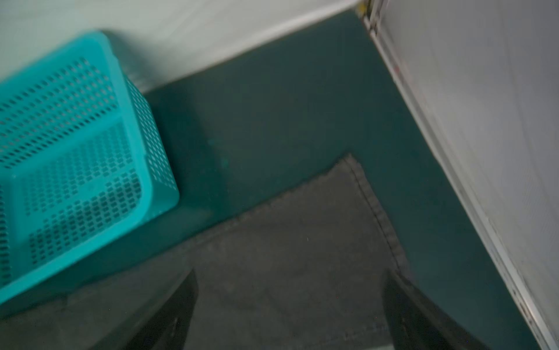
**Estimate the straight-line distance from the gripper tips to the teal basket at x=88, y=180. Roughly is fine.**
427 millimetres

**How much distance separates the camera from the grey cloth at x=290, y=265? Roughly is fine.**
273 millimetres

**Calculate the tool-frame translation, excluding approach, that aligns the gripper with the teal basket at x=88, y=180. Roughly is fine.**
left by 344 millimetres, down by 78 millimetres

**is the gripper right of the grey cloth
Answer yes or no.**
no

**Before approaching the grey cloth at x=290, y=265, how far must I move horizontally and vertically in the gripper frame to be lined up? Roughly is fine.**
right by 12 millimetres, down by 141 millimetres

